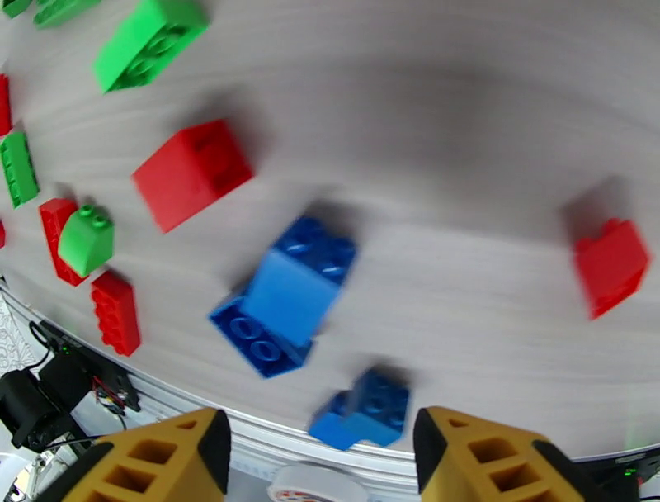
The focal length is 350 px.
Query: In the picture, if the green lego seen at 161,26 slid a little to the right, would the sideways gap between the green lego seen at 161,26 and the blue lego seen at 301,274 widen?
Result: no
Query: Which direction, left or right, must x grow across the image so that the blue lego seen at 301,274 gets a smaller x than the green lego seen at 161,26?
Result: left
